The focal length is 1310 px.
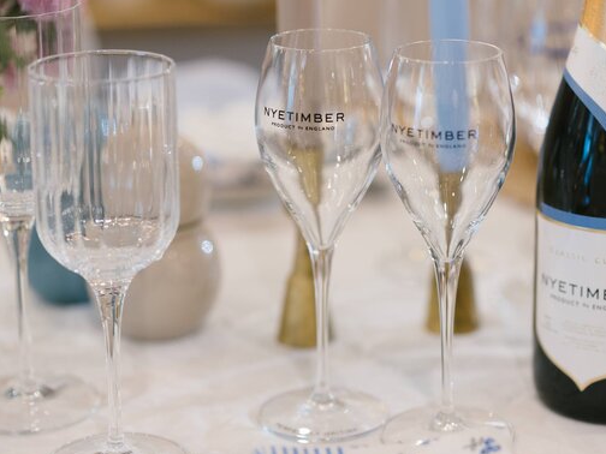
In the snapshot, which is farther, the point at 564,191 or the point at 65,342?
the point at 65,342

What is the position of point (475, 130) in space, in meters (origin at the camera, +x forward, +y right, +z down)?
(0.77, 0.10, -0.06)

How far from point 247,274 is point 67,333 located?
0.18 metres

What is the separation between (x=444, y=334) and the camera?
33.2 inches

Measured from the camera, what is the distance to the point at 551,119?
0.90m

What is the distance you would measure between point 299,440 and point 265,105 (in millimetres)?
222

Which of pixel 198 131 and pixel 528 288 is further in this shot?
pixel 198 131

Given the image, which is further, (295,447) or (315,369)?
(315,369)

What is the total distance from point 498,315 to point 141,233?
1.28ft

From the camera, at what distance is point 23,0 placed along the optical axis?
0.90 m

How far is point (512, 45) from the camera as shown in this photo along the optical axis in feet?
3.65

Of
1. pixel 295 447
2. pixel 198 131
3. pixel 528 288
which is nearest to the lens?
pixel 295 447

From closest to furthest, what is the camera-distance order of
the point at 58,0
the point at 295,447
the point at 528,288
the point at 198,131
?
the point at 295,447, the point at 58,0, the point at 528,288, the point at 198,131

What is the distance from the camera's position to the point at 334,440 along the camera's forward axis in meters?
0.86

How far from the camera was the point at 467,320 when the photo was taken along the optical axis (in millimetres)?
1033

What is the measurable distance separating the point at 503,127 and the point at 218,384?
0.30 m

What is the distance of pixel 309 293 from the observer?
3.34 ft

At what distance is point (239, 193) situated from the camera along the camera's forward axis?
4.15 ft

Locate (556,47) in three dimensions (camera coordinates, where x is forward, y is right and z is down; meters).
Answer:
(1.05, 0.20, -0.14)

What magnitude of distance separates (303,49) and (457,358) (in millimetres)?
304

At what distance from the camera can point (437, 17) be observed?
928mm

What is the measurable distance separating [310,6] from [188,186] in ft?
0.54

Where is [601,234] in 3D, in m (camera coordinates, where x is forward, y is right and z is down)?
(0.82, 0.19, 0.00)
